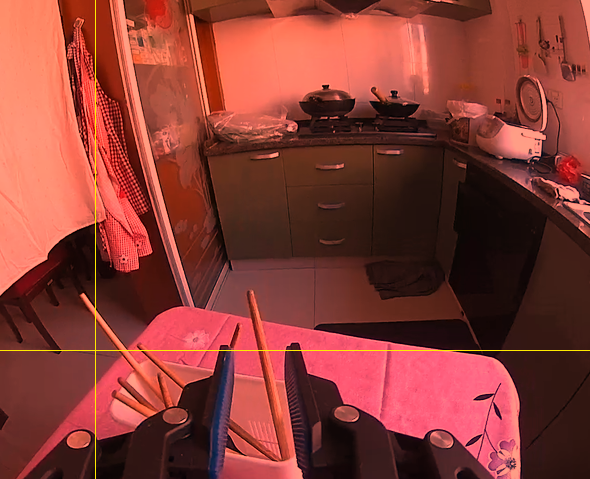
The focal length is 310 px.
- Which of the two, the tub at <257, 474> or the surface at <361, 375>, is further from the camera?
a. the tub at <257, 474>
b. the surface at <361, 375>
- b. the surface at <361, 375>
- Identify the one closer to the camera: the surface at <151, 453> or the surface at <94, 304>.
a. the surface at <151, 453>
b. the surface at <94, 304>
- a. the surface at <151, 453>
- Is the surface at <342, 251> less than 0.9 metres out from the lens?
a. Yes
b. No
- b. No
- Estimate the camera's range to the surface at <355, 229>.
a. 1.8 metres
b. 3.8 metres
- a. 1.8 metres
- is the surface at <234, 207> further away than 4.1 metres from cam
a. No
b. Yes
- a. No
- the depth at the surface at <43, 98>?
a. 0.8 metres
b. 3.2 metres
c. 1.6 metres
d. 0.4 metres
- a. 0.8 metres
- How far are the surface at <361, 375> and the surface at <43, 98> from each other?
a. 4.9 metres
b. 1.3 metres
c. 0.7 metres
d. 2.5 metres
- b. 1.3 metres
